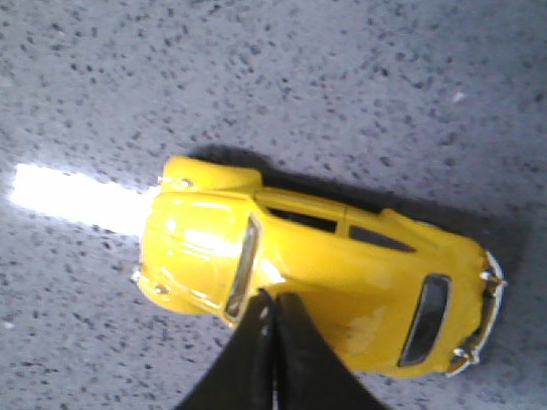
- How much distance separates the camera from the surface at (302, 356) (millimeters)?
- approximately 88 mm
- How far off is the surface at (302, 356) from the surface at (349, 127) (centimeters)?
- approximately 8.8 cm
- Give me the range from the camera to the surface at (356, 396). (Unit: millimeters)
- approximately 76 mm
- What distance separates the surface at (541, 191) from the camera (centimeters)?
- approximately 15.1 cm
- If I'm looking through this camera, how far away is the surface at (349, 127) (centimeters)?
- approximately 15.6 cm
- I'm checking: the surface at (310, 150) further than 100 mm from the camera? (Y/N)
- Y
